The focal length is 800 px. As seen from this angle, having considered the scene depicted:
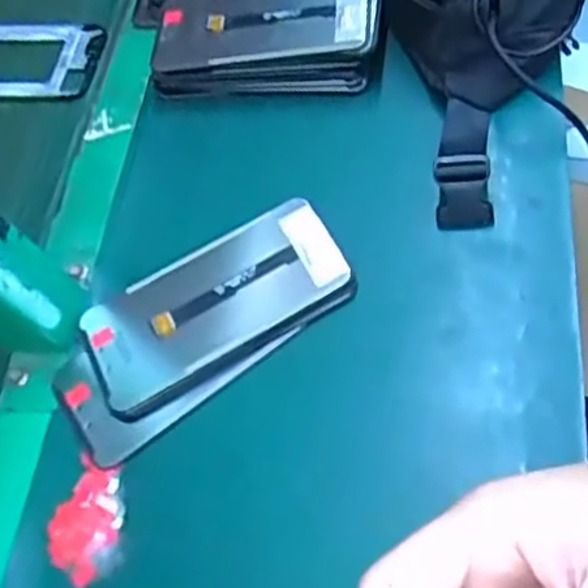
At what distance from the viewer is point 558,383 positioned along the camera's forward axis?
1.464 ft

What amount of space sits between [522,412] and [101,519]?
0.238m

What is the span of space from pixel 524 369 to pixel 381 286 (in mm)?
100

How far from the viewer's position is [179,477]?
18.87 inches

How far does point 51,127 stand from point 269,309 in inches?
10.55

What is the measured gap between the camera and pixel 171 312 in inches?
19.98

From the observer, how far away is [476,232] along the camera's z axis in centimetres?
49.8

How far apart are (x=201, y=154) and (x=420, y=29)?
0.181m

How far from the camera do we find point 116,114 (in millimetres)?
612

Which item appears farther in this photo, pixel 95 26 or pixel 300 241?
pixel 95 26

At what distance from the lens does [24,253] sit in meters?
0.477

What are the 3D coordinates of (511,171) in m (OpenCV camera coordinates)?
(0.145, -0.082, 0.513)

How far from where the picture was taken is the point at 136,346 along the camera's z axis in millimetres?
505

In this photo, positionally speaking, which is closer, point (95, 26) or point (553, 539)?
point (553, 539)

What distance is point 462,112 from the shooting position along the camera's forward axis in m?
0.521

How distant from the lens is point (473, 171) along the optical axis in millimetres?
479

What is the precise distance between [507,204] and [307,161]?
0.151 m

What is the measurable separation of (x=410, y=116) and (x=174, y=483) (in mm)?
284

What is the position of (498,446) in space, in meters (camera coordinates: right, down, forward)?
(0.113, 0.083, 0.438)

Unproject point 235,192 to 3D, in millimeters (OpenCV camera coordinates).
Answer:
(-39, -73, 569)

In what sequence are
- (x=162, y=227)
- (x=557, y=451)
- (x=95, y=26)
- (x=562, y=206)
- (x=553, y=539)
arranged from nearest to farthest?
(x=553, y=539), (x=557, y=451), (x=562, y=206), (x=162, y=227), (x=95, y=26)

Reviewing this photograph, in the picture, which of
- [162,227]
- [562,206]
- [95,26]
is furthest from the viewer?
[95,26]
